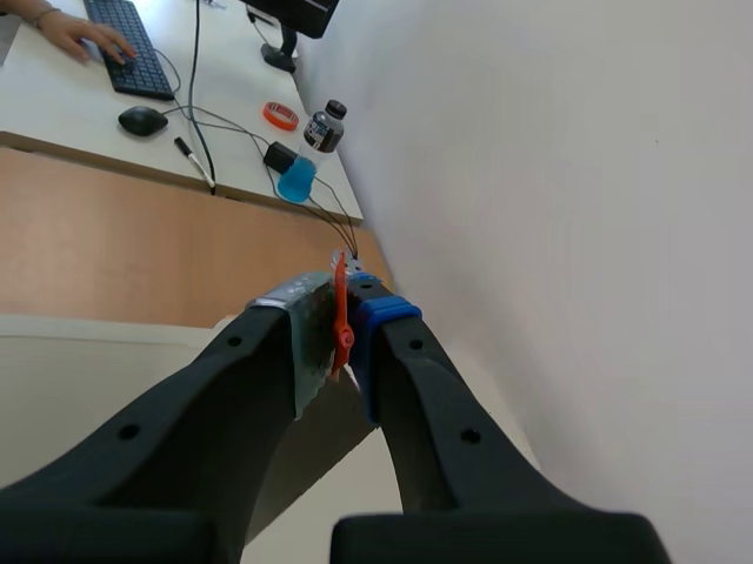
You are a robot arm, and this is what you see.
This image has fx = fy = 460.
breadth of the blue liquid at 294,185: 2.4 in.
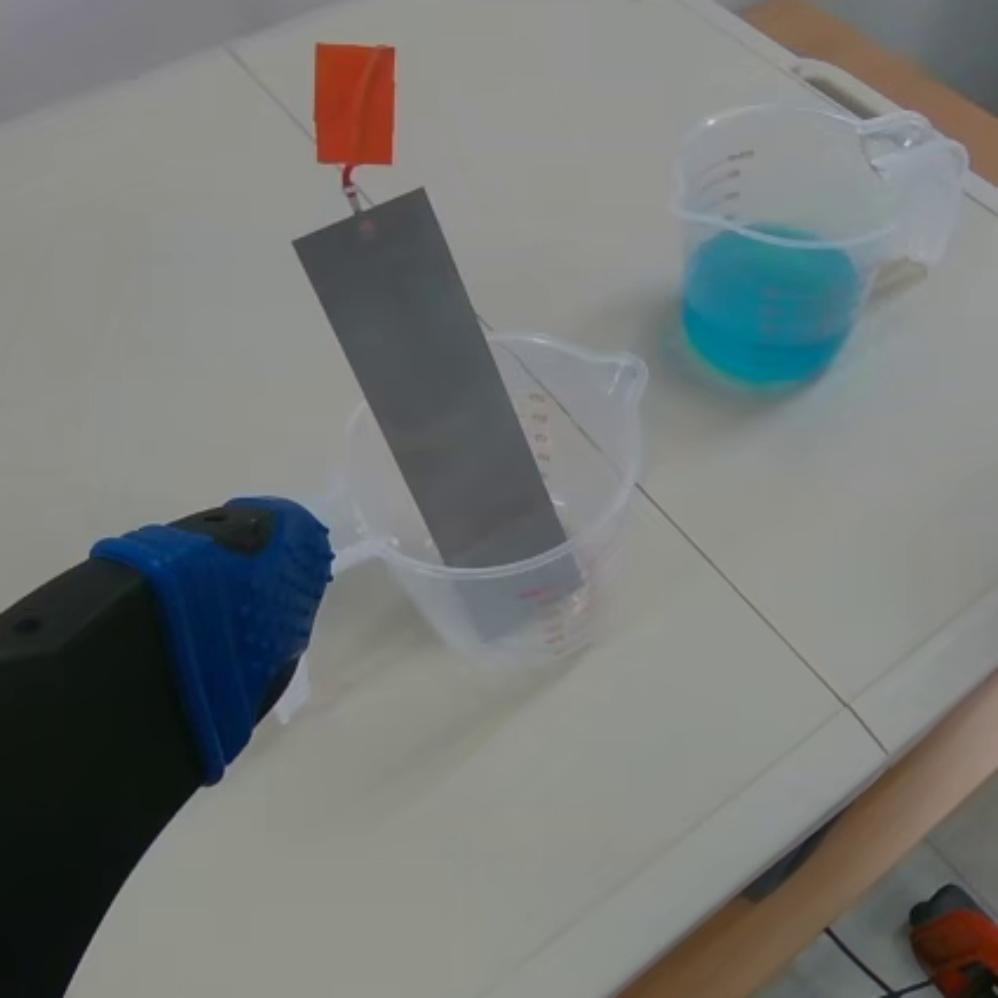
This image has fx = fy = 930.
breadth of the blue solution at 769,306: 2.8 in.
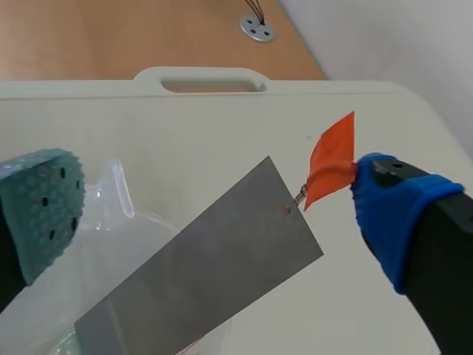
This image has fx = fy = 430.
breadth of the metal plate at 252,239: 1.7 in.
